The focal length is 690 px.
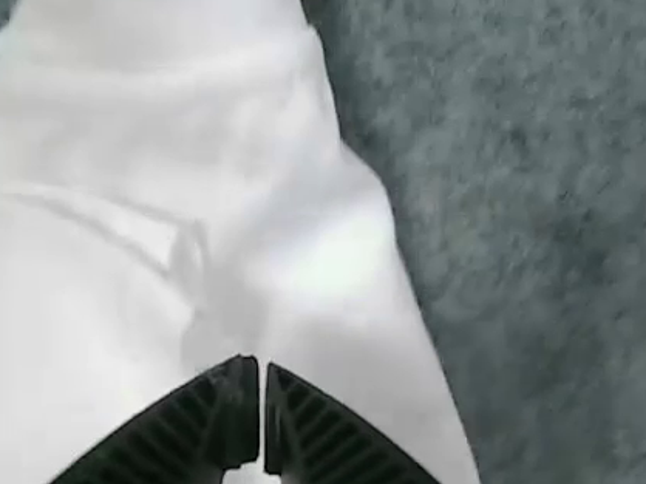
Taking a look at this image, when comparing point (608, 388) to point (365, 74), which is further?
point (608, 388)

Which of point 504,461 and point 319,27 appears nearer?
point 319,27

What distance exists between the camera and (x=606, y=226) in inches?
7.32

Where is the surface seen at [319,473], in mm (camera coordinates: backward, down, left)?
(-100, 34, 1)

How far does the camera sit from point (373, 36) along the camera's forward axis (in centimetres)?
16.8

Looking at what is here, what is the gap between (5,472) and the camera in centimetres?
15.4

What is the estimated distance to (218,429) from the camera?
11.2 cm

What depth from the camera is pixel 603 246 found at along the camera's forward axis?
18.7cm

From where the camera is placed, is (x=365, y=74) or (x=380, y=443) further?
(x=365, y=74)

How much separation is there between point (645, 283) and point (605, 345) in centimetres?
2.0

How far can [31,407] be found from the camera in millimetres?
154

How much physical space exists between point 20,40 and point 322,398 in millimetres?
100

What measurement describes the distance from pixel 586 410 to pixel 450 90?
0.314 feet

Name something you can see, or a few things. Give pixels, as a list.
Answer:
- white shirt [95,232]

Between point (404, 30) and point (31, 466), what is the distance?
5.23 inches

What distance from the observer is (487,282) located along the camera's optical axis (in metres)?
0.183

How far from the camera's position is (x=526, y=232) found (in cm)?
18.2

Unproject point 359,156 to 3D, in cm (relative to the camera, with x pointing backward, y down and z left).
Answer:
(-17.2, -2.1, -0.9)
